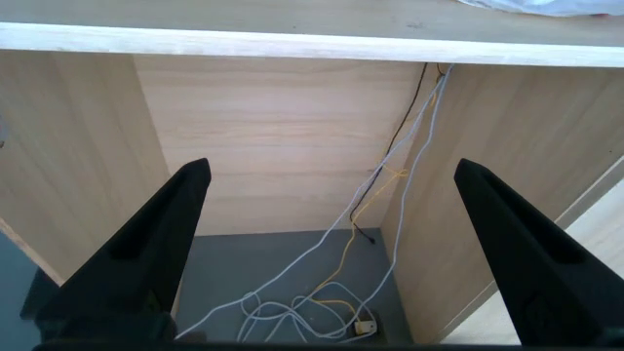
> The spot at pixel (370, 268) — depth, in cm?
114.7 centimetres.
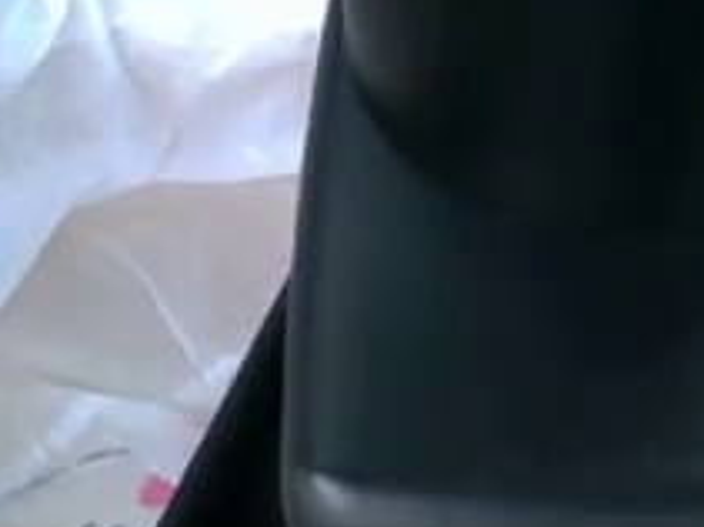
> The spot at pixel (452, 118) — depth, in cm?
6.2 centimetres.
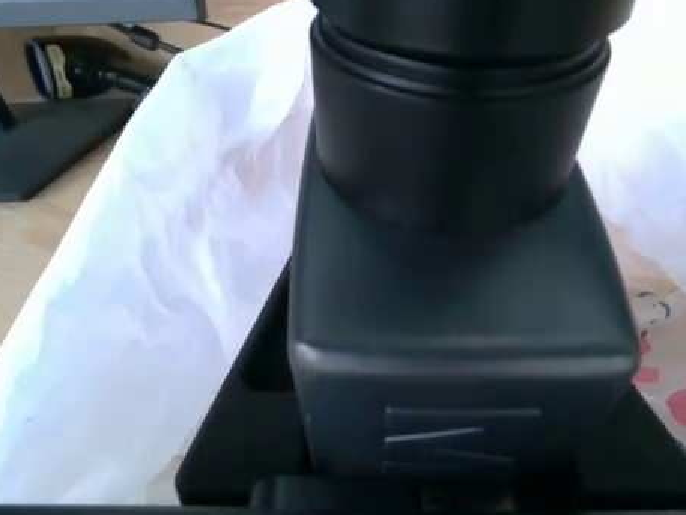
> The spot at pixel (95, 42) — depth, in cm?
51.7 centimetres.
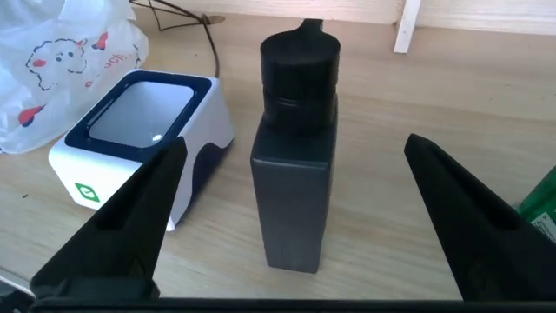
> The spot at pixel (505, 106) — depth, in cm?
28.6 centimetres.
